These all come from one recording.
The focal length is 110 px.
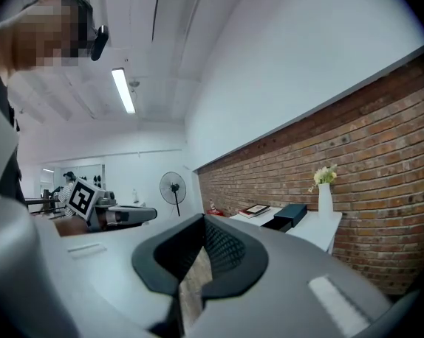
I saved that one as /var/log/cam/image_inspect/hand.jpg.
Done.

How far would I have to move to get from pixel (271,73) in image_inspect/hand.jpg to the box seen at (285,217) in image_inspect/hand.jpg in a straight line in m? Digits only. 1.06
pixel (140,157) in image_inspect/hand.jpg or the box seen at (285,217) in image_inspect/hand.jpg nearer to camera box seen at (285,217) in image_inspect/hand.jpg
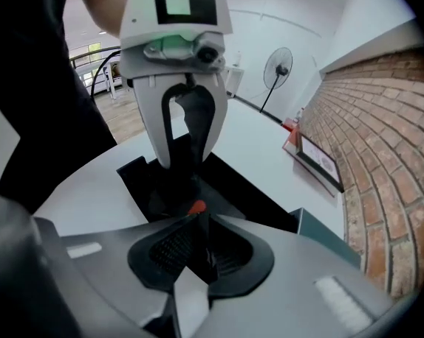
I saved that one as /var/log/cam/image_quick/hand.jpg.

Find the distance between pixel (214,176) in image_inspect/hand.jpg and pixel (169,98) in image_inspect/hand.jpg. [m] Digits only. 2.21
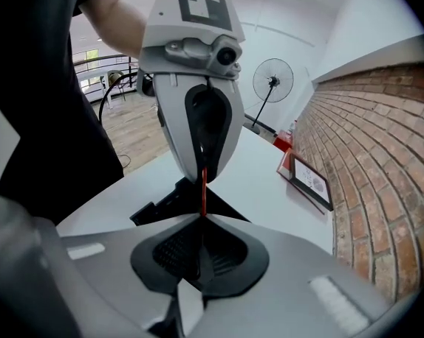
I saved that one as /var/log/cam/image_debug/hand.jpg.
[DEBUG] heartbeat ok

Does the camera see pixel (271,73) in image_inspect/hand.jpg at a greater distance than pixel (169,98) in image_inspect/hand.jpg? no
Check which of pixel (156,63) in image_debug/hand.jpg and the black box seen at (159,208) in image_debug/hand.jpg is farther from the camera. black box seen at (159,208) in image_debug/hand.jpg
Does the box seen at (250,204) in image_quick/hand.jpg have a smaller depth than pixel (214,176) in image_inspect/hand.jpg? yes
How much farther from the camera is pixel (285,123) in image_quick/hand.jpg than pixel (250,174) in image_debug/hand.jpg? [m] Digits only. 0.79
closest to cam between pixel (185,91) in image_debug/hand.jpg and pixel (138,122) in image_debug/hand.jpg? pixel (185,91) in image_debug/hand.jpg
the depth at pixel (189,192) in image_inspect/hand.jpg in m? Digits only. 3.19
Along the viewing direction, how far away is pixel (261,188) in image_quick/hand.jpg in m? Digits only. 0.22
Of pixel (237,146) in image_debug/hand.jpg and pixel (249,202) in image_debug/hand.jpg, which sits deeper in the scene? pixel (237,146) in image_debug/hand.jpg
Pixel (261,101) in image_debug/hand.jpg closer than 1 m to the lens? no
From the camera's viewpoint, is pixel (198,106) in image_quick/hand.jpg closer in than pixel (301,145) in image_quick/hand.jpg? yes
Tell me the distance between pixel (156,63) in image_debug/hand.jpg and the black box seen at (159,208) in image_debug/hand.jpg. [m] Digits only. 0.21
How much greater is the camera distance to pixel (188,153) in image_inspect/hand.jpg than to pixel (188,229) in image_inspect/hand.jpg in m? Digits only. 3.27
